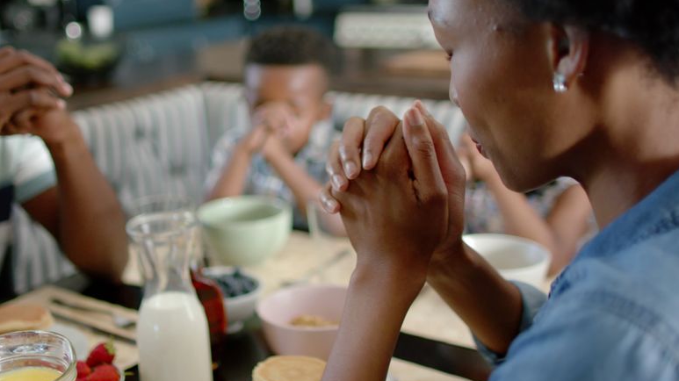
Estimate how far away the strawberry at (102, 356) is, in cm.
101.0
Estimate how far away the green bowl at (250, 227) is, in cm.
146.9
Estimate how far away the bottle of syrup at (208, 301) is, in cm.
113.1
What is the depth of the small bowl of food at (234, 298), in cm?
124.6
